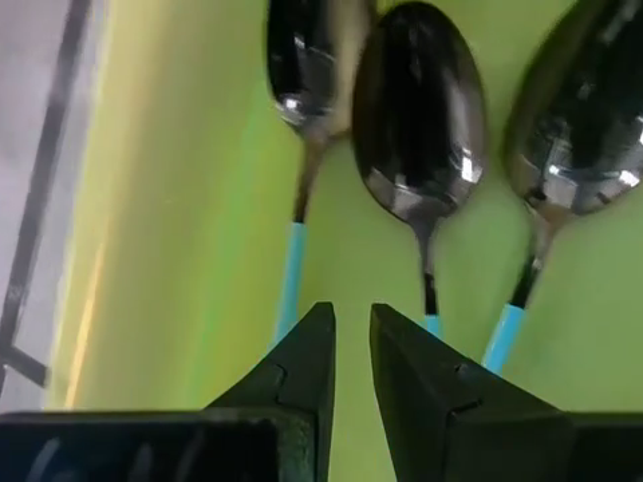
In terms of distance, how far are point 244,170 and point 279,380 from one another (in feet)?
0.365

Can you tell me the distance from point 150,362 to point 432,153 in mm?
112

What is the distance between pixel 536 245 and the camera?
135 millimetres

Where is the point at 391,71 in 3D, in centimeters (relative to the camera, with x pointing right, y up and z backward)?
(1.9, 4.6, -11.9)

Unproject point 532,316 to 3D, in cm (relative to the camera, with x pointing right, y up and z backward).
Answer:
(6.6, -2.4, -13.7)

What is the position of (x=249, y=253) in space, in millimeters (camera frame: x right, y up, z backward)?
(-27, -5, -165)

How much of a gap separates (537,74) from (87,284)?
0.442ft

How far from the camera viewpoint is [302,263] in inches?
6.23

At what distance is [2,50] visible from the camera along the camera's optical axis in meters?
1.359

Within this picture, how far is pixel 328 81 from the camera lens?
0.133 metres

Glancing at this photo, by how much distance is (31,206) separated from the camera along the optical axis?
132.4 centimetres

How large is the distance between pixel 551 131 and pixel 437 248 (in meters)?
0.048

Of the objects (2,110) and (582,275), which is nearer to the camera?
(582,275)

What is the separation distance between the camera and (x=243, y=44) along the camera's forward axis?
0.149 m

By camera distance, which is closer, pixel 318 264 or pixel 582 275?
pixel 582 275

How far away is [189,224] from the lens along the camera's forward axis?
0.147 m

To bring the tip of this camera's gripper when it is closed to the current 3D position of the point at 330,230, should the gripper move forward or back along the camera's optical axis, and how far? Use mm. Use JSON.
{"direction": "forward", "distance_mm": 45}

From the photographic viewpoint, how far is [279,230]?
161 mm

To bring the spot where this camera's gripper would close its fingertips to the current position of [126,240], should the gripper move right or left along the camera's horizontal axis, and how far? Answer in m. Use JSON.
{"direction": "left", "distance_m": 0.063}

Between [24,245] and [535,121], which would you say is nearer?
[535,121]

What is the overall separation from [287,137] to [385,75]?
0.163 feet

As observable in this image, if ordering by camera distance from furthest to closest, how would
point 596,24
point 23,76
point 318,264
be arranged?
1. point 23,76
2. point 318,264
3. point 596,24

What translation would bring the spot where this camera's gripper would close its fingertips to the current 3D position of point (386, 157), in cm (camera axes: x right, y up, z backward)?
(1.0, 4.4, -1.5)

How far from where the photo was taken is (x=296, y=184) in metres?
0.158

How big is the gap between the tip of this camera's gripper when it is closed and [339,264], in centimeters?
4.6

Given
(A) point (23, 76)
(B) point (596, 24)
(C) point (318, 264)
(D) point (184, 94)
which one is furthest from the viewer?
(A) point (23, 76)

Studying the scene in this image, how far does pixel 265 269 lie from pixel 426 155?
74 millimetres
